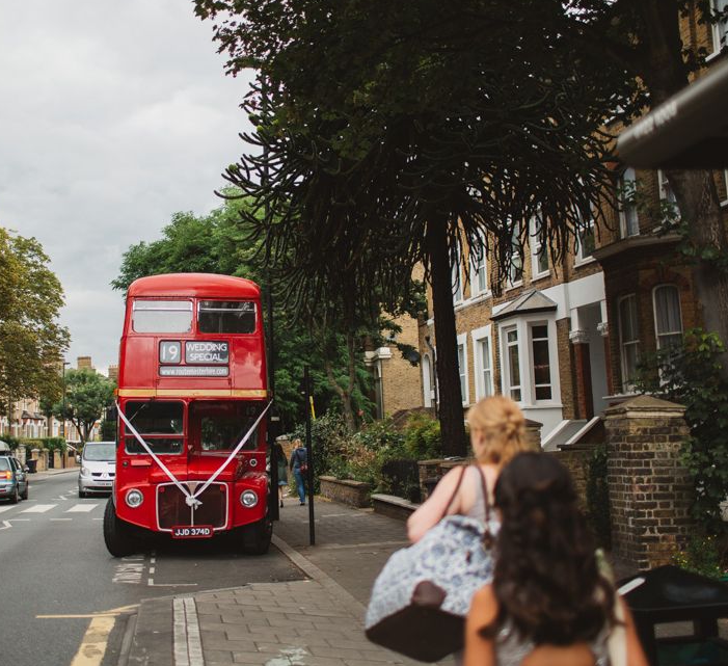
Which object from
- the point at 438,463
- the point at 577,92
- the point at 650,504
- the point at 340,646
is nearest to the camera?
the point at 340,646

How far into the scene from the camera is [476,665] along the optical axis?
2.76 m

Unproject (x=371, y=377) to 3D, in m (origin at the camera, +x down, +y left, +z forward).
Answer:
(2.07, -0.34, 42.81)

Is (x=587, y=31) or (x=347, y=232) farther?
(x=347, y=232)

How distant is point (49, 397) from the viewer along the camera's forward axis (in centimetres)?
4744

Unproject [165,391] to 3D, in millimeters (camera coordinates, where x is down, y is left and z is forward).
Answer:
(924, 3150, 14702)

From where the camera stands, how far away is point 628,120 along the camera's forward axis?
13.9 m

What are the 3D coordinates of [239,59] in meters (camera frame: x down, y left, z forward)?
(-3.40, 1.55, 11.51)

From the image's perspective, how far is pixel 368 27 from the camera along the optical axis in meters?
10.2

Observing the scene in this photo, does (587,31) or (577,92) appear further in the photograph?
(577,92)

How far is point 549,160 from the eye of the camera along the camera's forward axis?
15.8 metres

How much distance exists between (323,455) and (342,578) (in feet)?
64.8

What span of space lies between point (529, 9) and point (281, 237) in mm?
9016

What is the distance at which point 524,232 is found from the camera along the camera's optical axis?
17993 mm

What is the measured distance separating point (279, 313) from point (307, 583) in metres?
19.9

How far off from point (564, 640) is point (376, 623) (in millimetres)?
834

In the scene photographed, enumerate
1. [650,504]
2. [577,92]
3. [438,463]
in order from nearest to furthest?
[650,504], [577,92], [438,463]

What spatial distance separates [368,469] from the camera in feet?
81.4

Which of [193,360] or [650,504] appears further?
[193,360]

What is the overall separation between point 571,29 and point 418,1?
1.73 m

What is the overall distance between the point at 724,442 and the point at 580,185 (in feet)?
25.1

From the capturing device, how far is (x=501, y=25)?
10340 mm

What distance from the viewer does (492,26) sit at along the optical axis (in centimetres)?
1039
